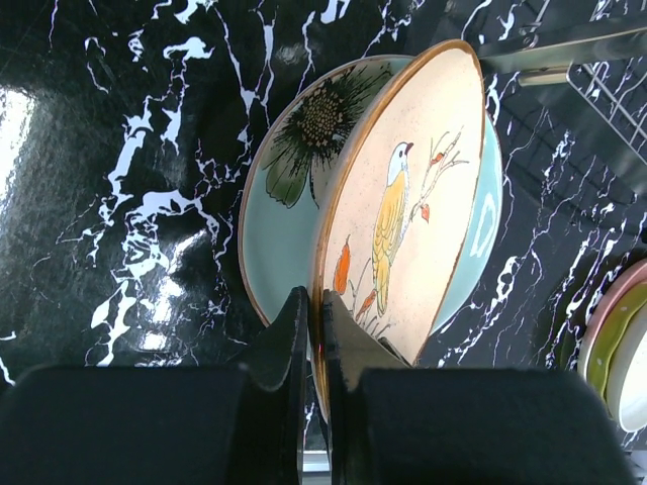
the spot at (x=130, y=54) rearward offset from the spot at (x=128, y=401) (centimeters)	14.9
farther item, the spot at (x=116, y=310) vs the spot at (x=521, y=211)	spot at (x=521, y=211)
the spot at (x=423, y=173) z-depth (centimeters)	19.5
